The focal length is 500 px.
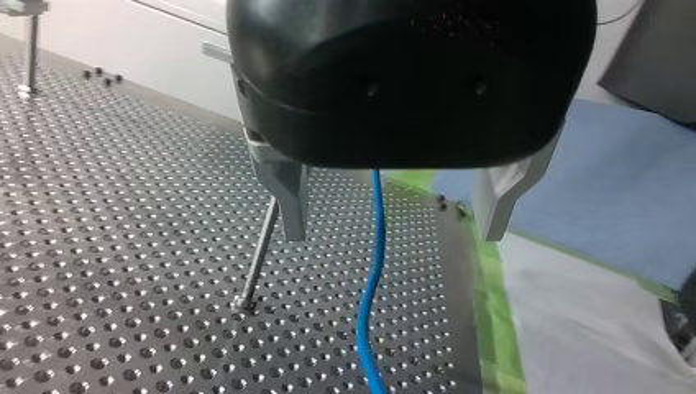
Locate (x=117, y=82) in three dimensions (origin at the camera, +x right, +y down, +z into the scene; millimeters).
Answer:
(-333, -183, 707)

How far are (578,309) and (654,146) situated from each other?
0.633 meters

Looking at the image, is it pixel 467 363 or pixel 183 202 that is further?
pixel 183 202

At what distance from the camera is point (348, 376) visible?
1.162 feet

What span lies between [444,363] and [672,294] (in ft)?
1.759

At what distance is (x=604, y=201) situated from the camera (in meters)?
0.939

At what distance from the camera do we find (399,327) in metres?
0.426

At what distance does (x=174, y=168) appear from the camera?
54.3 cm

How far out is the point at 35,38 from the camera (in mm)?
564

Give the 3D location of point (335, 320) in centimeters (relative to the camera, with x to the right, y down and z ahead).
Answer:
(-1.5, 8.8, 40.4)

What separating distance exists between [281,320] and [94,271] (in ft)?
0.457

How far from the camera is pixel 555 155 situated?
101.3 cm

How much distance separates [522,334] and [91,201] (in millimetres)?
419

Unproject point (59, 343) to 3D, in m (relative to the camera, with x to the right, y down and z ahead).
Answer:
(-0.174, 0.078, 0.297)

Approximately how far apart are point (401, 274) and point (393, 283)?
21 millimetres

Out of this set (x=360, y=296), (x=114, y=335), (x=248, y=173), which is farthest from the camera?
(x=248, y=173)

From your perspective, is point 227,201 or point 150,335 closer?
point 150,335

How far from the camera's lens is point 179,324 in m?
0.343

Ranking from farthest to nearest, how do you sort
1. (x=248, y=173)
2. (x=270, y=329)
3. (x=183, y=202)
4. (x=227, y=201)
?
(x=248, y=173) > (x=227, y=201) > (x=183, y=202) > (x=270, y=329)

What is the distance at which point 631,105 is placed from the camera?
1.241m

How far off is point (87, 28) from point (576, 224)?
3.707 feet

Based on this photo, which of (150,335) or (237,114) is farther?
(237,114)

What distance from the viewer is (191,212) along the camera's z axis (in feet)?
1.559
